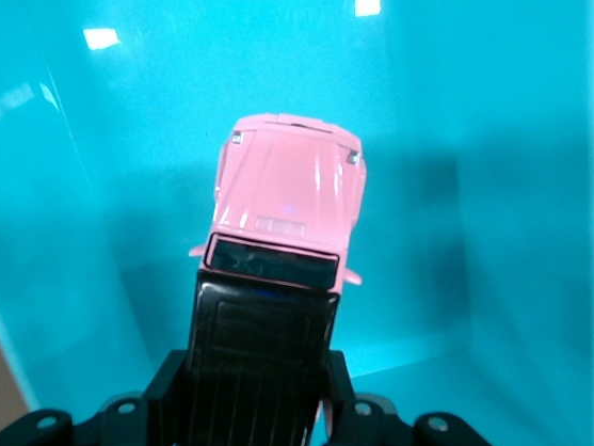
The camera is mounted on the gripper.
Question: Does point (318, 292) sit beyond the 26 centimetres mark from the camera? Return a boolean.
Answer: false

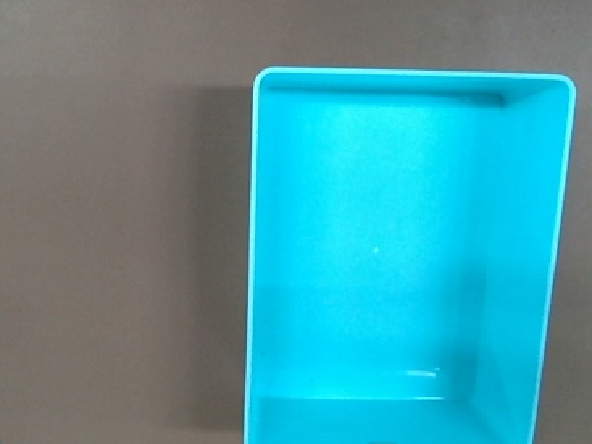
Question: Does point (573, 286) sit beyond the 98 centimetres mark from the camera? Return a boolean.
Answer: false

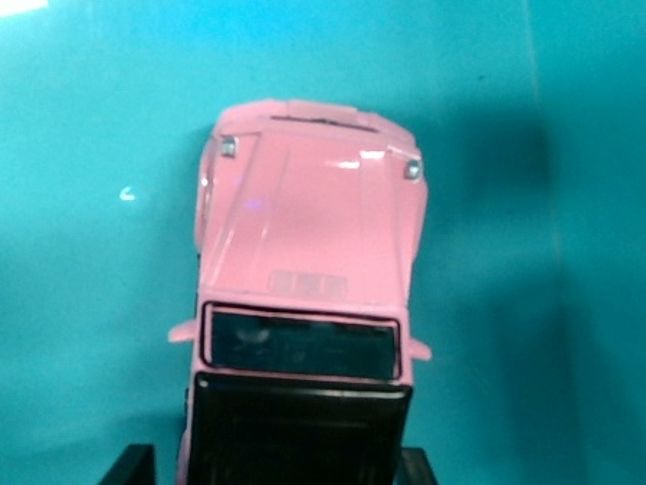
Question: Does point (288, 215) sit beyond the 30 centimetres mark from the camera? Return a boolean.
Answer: false

